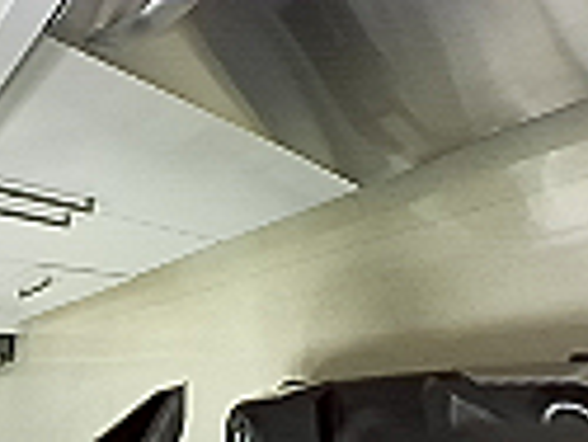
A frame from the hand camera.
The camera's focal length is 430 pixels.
Query: Between the spot at pixel [275, 303] and the spot at pixel [538, 359], how far is it? (in inches) Answer in JSON.
Result: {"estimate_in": 24.9}
Query: Between the spot at pixel [510, 195] and the spot at pixel [331, 265], how far is it? (in inches) Answer in JSON.
Result: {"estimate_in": 17.1}
Query: Between the spot at pixel [232, 209] and the spot at pixel [16, 279], how far is it? (in inches) Answer in JSON.
Result: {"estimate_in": 38.0}
Query: Compare the spot at pixel [331, 265] with the spot at pixel [510, 195]: which one is closer to the camera? Answer in JSON.
Result: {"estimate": "spot at pixel [510, 195]"}
Query: The spot at pixel [275, 303] and the spot at pixel [232, 209]: which one is nearer to the camera? Answer in JSON.
Result: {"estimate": "spot at pixel [232, 209]"}
Query: Along the viewing direction, how far away is the spot at pixel [16, 279]? (in inches) Answer in JSON.
Result: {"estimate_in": 56.4}
